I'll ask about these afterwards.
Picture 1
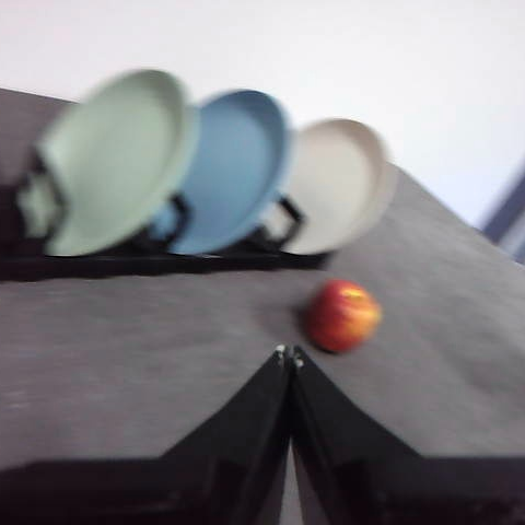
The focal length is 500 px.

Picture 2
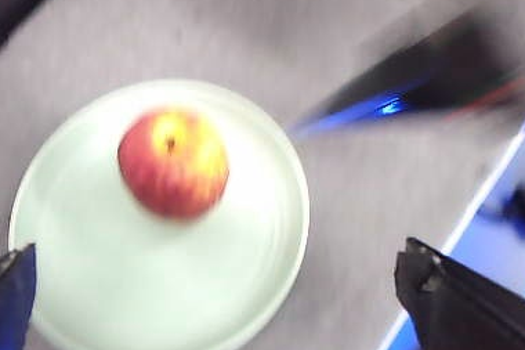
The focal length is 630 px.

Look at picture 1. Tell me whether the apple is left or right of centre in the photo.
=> right
